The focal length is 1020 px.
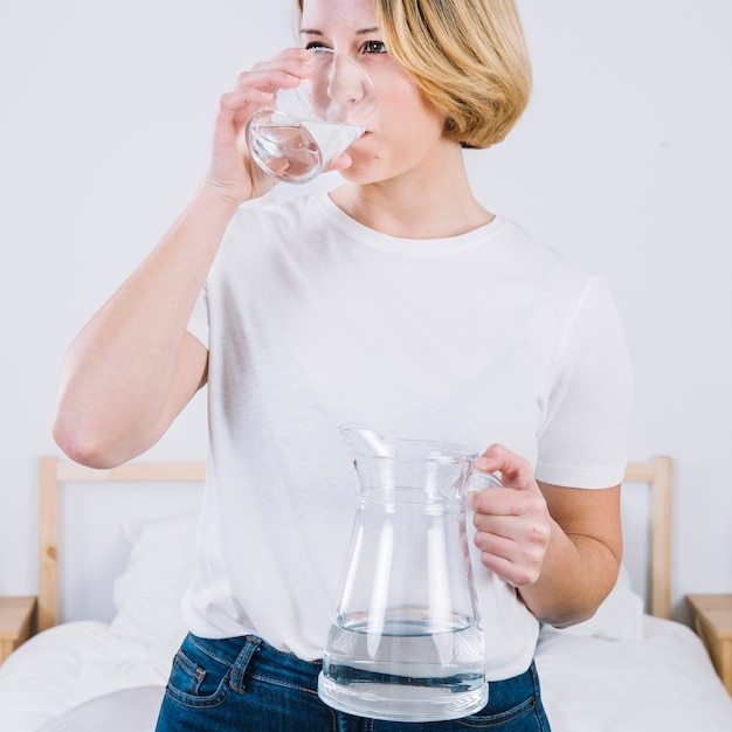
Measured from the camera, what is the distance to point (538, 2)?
9.23 feet

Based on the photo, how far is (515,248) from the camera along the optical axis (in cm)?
108

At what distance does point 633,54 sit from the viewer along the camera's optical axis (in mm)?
2846

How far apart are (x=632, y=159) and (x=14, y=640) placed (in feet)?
6.87

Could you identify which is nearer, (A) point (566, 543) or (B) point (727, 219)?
(A) point (566, 543)

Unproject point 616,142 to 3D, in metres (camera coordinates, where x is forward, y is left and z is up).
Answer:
(2.88, -0.71, 0.63)

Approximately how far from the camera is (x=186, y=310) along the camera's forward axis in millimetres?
883

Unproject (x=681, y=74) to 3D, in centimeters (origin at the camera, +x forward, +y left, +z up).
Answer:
(286, -88, 81)

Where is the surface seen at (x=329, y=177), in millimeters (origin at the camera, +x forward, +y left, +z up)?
(2791, 100, 515)

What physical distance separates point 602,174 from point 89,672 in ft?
6.16

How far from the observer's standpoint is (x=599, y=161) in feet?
9.45

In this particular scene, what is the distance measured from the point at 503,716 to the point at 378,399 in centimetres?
32

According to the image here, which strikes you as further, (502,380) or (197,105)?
(197,105)

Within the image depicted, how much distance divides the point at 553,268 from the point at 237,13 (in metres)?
2.04

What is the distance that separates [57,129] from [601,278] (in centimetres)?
216

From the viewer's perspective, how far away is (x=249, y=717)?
3.03 ft

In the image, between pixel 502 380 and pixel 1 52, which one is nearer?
pixel 502 380

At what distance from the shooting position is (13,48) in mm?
2822

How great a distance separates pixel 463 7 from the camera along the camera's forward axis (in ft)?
3.25

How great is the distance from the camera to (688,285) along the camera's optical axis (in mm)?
2891

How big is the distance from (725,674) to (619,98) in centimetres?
157
